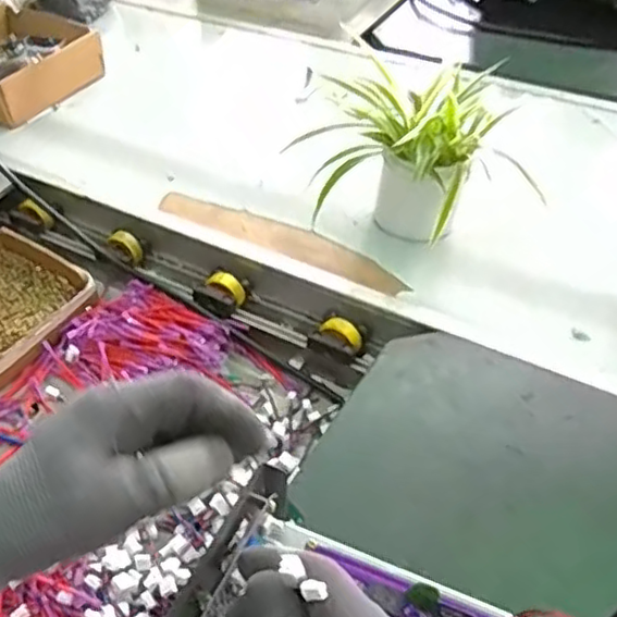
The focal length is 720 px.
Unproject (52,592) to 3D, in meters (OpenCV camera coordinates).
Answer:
(-0.220, 0.245, 0.575)

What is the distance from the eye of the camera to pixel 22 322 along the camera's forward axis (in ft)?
2.633

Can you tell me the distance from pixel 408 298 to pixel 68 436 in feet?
1.815

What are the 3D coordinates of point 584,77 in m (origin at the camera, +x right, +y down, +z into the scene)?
(0.387, -0.331, 1.192)

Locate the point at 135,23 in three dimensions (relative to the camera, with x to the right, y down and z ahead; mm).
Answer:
(-322, -514, 1319)

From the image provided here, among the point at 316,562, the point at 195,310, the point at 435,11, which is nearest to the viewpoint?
the point at 316,562

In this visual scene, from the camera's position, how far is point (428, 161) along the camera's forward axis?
76.7 cm

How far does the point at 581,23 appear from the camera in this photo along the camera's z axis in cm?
132.0

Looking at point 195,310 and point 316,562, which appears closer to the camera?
point 316,562

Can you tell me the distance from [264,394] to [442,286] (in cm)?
22.1

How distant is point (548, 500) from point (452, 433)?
0.306 ft

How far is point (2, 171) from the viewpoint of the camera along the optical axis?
957 mm

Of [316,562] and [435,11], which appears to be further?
[435,11]

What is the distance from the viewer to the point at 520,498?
631 millimetres

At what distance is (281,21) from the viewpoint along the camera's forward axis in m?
1.306

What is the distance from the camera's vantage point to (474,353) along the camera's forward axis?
29.45 inches

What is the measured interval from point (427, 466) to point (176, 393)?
0.378 metres

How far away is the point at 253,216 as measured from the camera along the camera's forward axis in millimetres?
900

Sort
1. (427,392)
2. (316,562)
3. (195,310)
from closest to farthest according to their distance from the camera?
(316,562), (427,392), (195,310)

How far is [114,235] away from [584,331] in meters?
0.533

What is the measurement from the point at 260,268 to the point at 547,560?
1.422ft

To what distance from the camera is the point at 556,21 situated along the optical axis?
1325 millimetres
